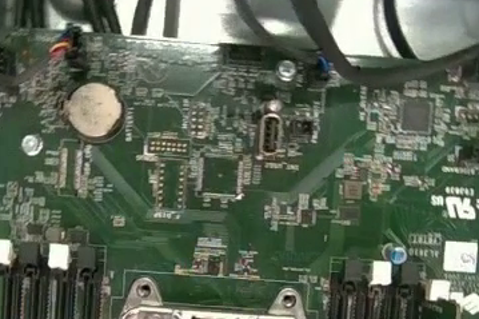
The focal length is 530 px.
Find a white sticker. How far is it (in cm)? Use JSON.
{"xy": [460, 254], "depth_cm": 20.9}
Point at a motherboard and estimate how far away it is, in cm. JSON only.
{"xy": [224, 223], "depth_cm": 20.7}
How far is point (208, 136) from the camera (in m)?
0.205
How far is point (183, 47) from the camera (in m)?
0.204
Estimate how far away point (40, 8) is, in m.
0.217
